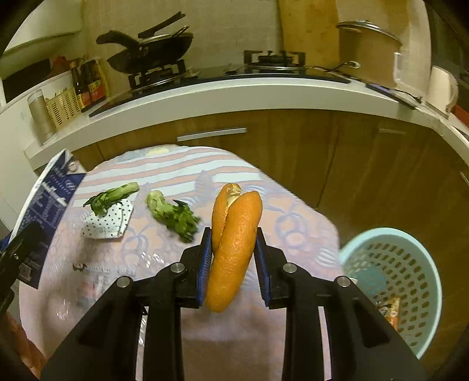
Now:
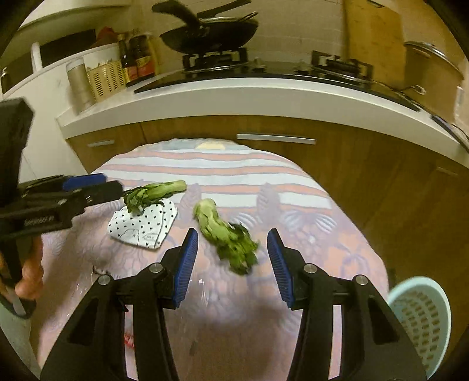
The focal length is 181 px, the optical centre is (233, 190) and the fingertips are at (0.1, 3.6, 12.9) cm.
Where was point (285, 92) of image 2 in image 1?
[216, 92]
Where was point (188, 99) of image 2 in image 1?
[133, 115]
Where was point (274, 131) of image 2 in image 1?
[209, 128]
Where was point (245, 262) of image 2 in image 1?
[189, 233]
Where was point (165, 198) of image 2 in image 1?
[123, 199]
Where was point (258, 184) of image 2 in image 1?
[195, 173]
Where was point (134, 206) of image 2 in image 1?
[99, 208]
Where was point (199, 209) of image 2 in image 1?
[149, 197]
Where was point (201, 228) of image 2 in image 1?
[152, 212]
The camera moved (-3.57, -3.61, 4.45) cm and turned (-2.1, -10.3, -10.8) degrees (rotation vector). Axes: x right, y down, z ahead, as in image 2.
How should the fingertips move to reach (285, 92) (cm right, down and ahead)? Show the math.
Match in image 1: (216, 92)
Lens distortion: too large to triangulate
Depth ≈ 24.3 cm
Right of the camera ≈ 8.0 cm
Down from the camera ≈ -15.3 cm
Offset = (right, down, depth) - fingertips = (8.0, -15.3, 24.3) - (0.1, 3.6, 12.9) = (7.9, -18.9, 11.4) cm
If I closed now, would that point be between the fingertips? no
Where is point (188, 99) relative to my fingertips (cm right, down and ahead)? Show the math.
Match in image 1: (133, 115)
Lens distortion: too large to triangulate
Depth ≈ 28.4 cm
Right of the camera ≈ -8.1 cm
Down from the camera ≈ -16.1 cm
Offset = (right, down, depth) - fingertips = (-8.1, -16.1, 28.4) - (0.1, 3.6, 12.9) = (-8.2, -19.7, 15.5) cm
If I closed now, would that point be between the fingertips? no
